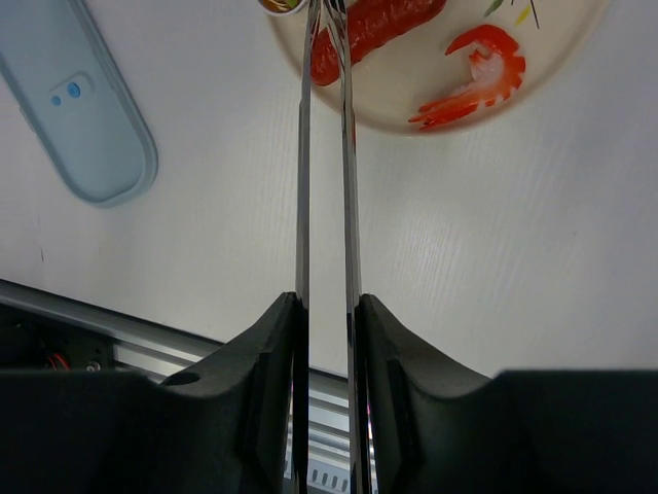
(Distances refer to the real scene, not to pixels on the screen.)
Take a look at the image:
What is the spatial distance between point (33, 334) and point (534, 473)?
1.688 feet

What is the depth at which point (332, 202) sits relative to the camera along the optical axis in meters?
0.309

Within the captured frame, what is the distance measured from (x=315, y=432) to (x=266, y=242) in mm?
201

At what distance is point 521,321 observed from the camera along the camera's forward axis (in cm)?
31.0

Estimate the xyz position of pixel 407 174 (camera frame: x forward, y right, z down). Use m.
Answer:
(0.289, 0.053, -0.055)

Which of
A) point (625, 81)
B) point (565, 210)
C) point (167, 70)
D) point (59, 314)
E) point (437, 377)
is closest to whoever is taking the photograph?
point (437, 377)

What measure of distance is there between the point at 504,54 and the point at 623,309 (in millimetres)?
200

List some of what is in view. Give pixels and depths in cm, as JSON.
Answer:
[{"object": "red shrimp", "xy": [483, 67], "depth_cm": 24.3}]

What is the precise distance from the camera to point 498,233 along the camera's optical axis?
290 millimetres

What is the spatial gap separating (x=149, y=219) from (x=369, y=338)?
301 millimetres

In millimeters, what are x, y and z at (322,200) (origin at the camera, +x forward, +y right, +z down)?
(311, -8, -39)

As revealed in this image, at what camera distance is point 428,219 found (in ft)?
0.976

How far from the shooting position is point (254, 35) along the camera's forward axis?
278 mm

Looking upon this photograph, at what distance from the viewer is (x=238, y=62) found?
0.287 metres

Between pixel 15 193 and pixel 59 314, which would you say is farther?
pixel 59 314

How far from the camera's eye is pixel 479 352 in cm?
32.8

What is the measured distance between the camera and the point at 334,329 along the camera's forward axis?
35.2 centimetres

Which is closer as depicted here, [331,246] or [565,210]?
[565,210]
